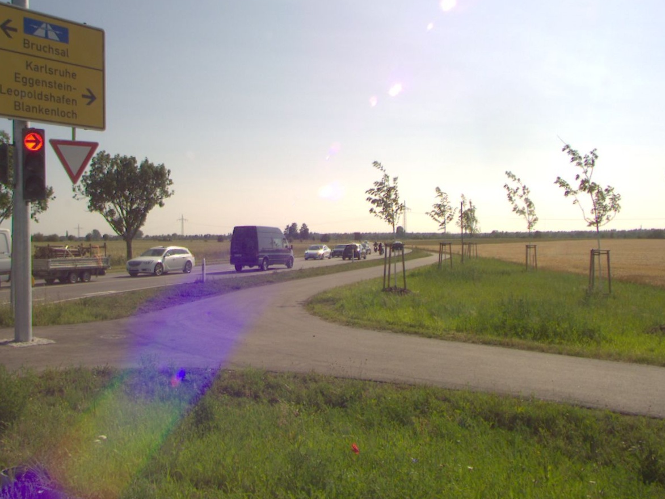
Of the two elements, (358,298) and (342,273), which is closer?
(358,298)

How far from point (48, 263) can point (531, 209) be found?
2945 centimetres

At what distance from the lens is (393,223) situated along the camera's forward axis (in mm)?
21932

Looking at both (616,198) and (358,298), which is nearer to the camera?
(358,298)

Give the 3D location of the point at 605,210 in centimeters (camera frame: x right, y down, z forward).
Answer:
(1017, -140, 2285)

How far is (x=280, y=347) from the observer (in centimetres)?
963

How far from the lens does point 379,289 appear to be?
70.9 feet

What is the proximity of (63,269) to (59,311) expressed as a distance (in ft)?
40.5

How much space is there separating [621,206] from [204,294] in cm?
1631

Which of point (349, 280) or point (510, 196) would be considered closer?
point (349, 280)

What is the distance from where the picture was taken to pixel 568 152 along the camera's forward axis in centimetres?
2371

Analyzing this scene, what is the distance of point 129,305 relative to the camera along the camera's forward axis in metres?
15.1

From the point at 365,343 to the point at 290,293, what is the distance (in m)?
10.3

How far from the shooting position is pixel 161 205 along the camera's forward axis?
155 ft

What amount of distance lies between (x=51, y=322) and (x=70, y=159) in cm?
389

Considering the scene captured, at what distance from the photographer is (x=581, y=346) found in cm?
1104

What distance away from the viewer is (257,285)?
23.6 m

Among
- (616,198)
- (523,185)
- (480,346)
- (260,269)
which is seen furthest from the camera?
(523,185)

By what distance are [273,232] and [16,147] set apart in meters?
18.8

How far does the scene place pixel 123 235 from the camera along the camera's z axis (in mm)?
48966

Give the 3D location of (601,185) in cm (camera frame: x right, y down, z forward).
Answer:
(978, -228, 2235)

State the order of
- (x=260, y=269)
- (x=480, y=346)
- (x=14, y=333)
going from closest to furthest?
(x=14, y=333), (x=480, y=346), (x=260, y=269)

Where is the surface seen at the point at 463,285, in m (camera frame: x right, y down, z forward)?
(5.71, 1.55, 26.03)
